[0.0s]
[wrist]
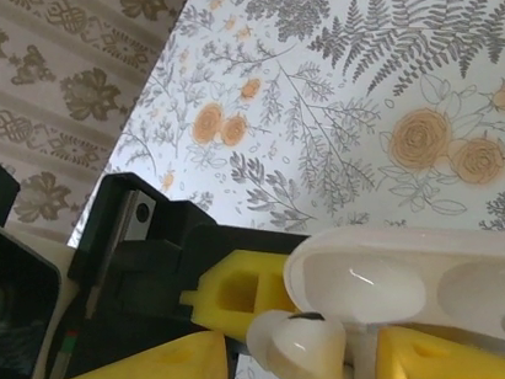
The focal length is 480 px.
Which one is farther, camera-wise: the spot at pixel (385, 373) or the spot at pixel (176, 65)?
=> the spot at pixel (176, 65)
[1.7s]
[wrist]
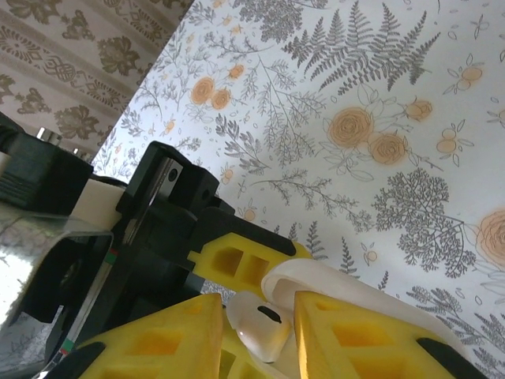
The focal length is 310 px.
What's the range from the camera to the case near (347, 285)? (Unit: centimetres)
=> about 8.6 cm
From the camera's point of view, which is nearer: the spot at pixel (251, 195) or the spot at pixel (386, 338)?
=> the spot at pixel (386, 338)
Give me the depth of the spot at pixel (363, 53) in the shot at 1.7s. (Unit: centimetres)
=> about 29.6 cm
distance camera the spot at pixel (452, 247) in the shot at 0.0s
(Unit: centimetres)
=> about 8.2 cm
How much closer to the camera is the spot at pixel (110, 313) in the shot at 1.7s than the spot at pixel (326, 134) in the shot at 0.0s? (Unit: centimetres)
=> 21.5 cm
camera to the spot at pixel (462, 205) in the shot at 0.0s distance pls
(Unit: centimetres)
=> about 25.6 cm
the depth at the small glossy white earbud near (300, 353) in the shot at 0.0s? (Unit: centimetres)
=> about 9.1 cm
